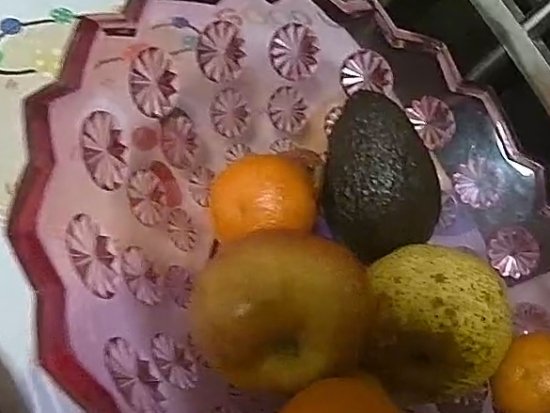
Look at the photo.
**Sweeping a sheet leftward across the whole view, which ends up covered last: the speckled pear or the apple?**
The apple.

**To crop the apple out of this picture while leaving the avocado in, which edge, left or right, should the crop come from?**
Left.

**With scissors working up from the picture's bottom, which of the avocado or the apple do they reach first?**
The apple.

**If the image is covered over from the top downward, is the avocado hidden before the apple?**
Yes.

**Would you need to add to the speckled pear's x-coordinate to reach the centre's x?**
No.

